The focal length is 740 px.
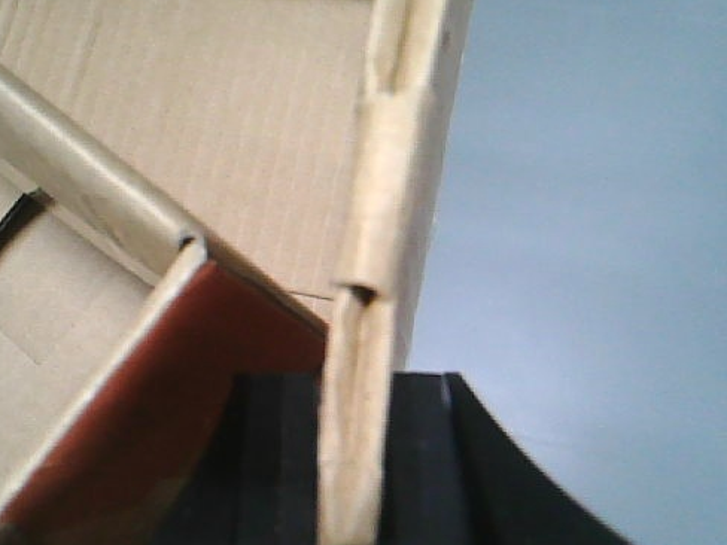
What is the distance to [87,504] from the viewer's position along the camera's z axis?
0.497 feet

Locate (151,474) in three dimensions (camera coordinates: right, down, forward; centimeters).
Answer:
(-4.7, 4.5, 16.7)

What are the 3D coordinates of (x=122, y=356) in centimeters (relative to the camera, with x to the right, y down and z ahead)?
(-4.2, 1.5, 13.0)

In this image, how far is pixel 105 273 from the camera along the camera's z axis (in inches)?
11.40

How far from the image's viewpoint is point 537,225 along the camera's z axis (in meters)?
1.101

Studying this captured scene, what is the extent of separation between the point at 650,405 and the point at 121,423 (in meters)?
1.121

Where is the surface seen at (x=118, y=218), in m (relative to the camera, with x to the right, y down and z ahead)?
(-0.054, -0.012, 0.162)

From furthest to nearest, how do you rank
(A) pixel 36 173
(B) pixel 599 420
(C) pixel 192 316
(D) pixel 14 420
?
(B) pixel 599 420 > (D) pixel 14 420 > (A) pixel 36 173 > (C) pixel 192 316

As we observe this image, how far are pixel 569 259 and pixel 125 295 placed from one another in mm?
942

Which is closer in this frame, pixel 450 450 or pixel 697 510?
pixel 450 450

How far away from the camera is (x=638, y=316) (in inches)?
46.66

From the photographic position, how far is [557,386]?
1.086 meters

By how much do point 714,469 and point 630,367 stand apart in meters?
0.187

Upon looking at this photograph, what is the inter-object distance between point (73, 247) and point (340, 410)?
228 millimetres

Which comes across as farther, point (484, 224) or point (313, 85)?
point (484, 224)

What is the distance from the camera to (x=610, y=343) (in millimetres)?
1142

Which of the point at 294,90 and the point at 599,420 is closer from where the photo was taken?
the point at 294,90

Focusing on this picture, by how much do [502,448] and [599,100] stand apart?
114.5 centimetres

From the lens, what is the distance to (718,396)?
1.174 m

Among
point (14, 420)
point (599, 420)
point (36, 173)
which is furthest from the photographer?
point (599, 420)

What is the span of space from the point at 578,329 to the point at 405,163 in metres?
1.066

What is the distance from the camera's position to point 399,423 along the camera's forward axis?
100 millimetres

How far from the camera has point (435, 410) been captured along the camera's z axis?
10.2 cm
